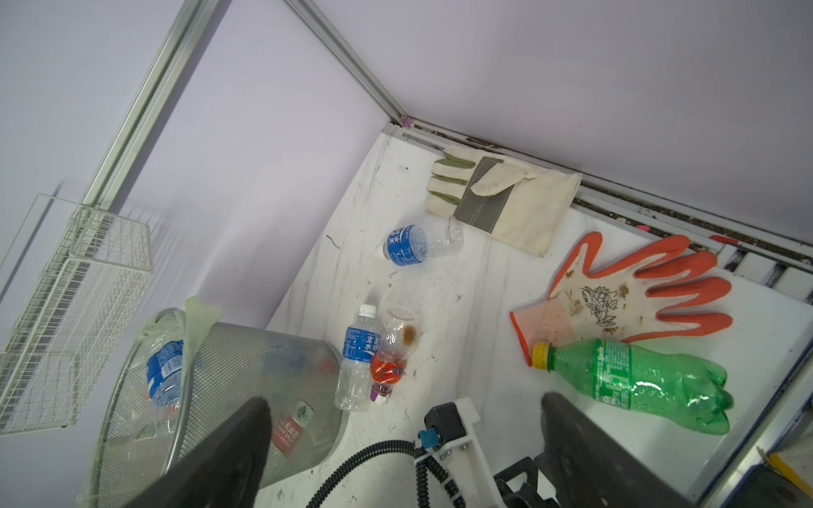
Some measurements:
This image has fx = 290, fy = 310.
**If I nudge the orange-palmed glove horizontally to increase its separation from the gripper, does it move right or left?**
right

**Which direction, left or right, would the orange-palmed glove travel in this view if relocated farther from the gripper on the same side?**
right

